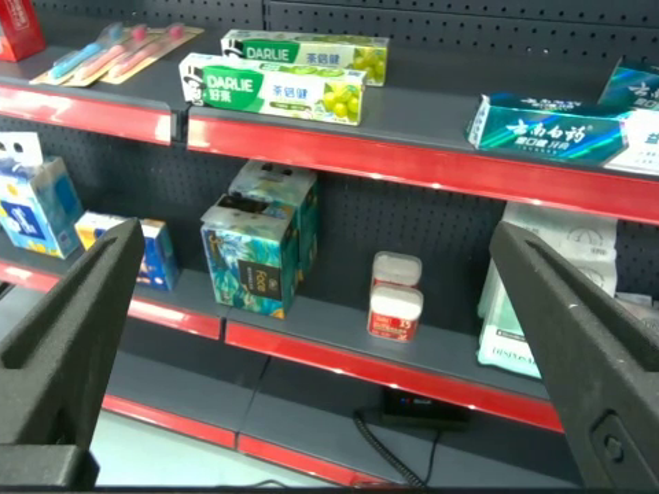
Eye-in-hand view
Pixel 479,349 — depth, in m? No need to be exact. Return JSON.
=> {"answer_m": 0.77}
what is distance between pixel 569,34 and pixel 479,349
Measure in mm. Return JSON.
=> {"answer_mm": 483}
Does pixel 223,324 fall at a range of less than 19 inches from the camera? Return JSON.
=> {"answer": false}
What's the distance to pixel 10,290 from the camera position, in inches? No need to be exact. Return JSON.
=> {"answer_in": 45}
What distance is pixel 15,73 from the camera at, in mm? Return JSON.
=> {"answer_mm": 565}
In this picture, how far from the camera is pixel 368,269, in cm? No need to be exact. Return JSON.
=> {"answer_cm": 88}
